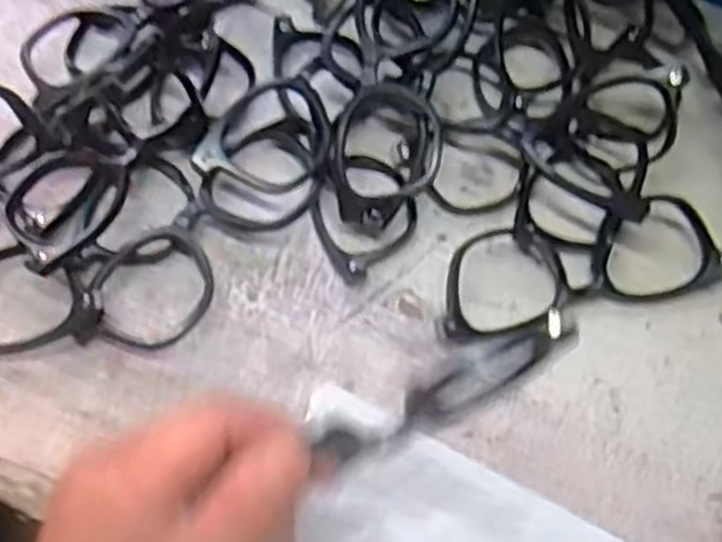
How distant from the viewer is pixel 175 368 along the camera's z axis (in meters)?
0.381

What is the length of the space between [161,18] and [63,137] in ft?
0.283

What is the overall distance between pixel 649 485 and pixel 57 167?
0.292 metres

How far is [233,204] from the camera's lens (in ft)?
1.372

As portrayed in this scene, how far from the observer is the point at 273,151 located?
431 millimetres

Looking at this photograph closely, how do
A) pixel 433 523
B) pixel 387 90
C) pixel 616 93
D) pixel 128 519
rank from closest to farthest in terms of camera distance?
pixel 128 519, pixel 433 523, pixel 387 90, pixel 616 93

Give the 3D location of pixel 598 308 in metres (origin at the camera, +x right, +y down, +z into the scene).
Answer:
(0.108, 0.017, 0.408)

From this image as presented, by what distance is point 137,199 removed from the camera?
414 mm

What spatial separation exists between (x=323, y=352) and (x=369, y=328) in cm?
2.3

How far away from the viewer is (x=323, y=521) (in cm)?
35.6

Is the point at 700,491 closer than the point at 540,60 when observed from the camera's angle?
Yes

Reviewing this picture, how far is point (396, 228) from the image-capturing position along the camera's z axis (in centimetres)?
41.4

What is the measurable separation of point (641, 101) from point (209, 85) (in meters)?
0.213

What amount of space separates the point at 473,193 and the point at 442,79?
64 mm

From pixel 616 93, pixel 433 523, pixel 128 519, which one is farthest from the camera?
pixel 616 93

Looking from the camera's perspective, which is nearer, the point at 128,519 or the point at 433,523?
the point at 128,519

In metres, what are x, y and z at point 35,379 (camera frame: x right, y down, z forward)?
(-0.138, 0.046, 0.377)

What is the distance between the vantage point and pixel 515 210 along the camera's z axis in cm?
42.2

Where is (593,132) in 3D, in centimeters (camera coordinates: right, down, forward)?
(11.5, -6.9, 44.5)

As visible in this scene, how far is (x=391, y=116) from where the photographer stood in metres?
0.444

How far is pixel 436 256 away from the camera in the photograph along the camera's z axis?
413mm

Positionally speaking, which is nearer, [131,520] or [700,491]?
[131,520]

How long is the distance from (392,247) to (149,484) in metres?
0.194
